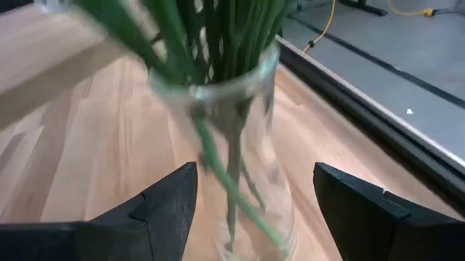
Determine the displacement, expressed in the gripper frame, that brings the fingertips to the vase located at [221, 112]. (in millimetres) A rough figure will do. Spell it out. left: sixteen millimetres, up: thirty millimetres and back: seven millimetres
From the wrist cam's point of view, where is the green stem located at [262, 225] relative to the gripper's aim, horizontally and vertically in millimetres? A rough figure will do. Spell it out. right: seven millimetres and down: sixty-three millimetres
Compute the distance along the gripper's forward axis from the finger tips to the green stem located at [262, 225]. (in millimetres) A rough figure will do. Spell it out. thirty-three millimetres
